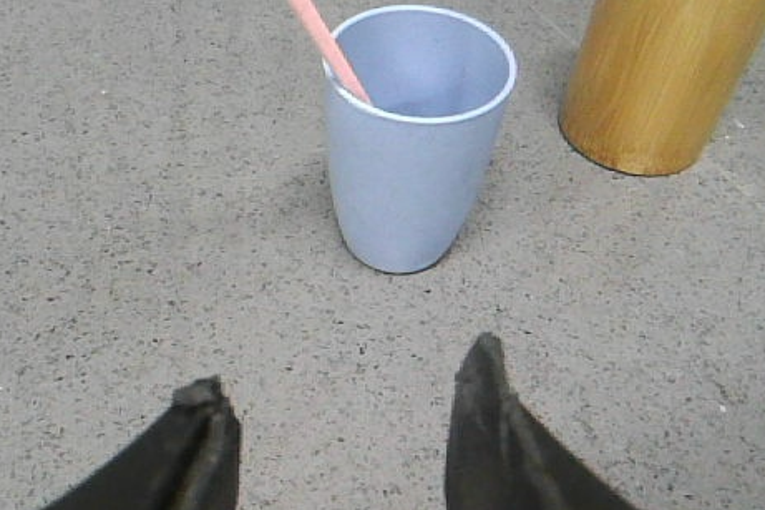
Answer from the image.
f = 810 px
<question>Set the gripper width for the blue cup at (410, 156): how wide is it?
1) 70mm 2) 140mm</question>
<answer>1)</answer>
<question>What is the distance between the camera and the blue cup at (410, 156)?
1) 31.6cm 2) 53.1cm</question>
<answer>1)</answer>
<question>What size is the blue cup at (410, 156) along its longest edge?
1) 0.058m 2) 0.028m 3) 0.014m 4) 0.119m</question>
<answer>4)</answer>
